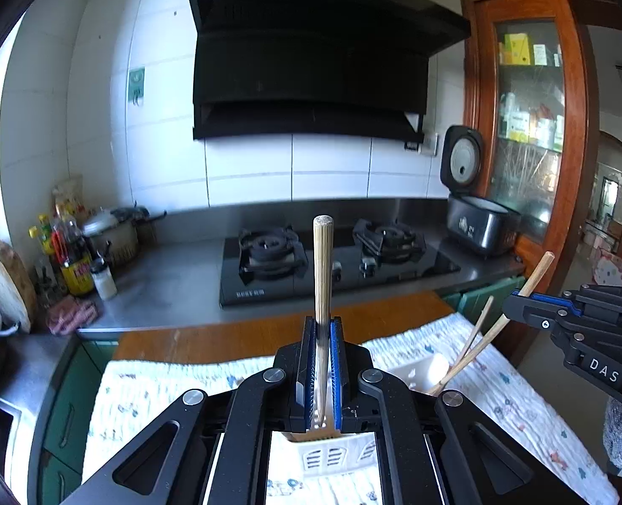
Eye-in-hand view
Depth estimate for pixel (300, 447), please. (Unit: cm) Round it. Write numbers in words.
eighteen centimetres
I want to know how far pixel (321, 281) is from the camera. (Unit: cm) Round it. Write numbers in words.
ten centimetres
Judging from the image, how far is pixel (226, 411) from pixel (300, 447)? (Unit: cm) Round it. Write numbers in words.
sixteen centimetres
When you look at this picture and think about how far things are from the camera, which would you say is nearer, pixel (226, 411) or pixel (215, 149)?
pixel (226, 411)
What's the length of the vector from pixel (424, 404) to pixel (206, 372)? (Unit: cm) Round it. Write numbers in words.
forty-three centimetres
So how far away from us is pixel (424, 404) in this picture? (Unit: cm) Round it. Write numbers in words.
seven centimetres
If I'm looking through this camera, how far away is pixel (229, 137)? (Unit: cm) Round it. Write numbers in words.
eighty-five centimetres
How much is the distance from pixel (229, 137) to pixel (321, 281)? (Unit: cm) Round it. Write numbers in words.
ninety-two centimetres
